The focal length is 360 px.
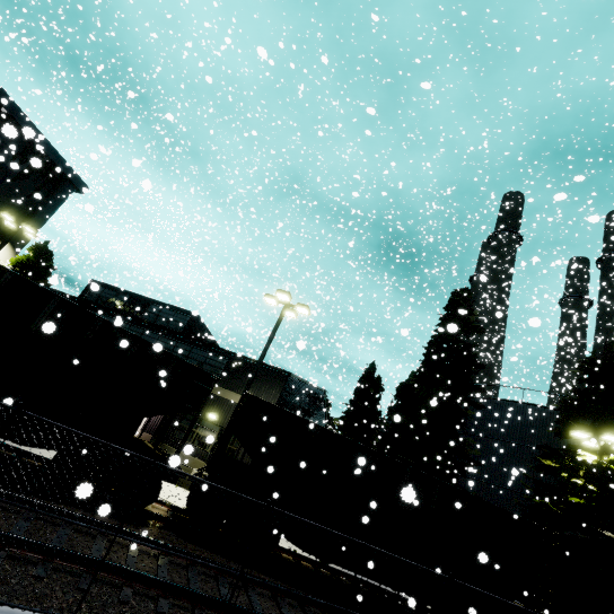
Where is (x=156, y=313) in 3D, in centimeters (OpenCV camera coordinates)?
(-1188, 57, 2869)

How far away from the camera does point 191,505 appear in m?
12.6

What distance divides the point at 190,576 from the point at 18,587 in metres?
3.50

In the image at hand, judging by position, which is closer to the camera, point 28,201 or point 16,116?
point 16,116

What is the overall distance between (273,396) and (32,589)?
1590 cm

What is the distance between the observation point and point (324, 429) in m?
12.2

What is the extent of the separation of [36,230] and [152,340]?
1042 cm

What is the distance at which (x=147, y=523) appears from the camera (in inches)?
395

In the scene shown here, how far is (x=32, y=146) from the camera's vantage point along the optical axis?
2518cm

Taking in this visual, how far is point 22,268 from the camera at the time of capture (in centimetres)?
2330

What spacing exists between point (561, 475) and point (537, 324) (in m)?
21.8

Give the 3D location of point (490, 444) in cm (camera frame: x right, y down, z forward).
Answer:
(1340, 1009, 2609)

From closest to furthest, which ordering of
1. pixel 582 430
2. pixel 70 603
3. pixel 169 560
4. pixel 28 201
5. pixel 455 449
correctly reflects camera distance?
1. pixel 70 603
2. pixel 169 560
3. pixel 582 430
4. pixel 455 449
5. pixel 28 201

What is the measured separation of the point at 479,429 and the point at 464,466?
18.2ft

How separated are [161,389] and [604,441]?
2079 centimetres

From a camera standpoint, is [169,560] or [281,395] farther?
[281,395]

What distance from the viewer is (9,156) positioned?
79.4ft

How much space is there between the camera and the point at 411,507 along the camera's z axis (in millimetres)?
11987

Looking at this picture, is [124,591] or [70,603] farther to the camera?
[124,591]

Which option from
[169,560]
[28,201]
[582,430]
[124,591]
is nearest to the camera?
[124,591]

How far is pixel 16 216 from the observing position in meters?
25.5

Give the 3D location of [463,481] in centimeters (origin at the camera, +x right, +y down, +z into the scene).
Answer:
(1140, 1278, 2604)

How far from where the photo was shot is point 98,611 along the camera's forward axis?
5290 mm
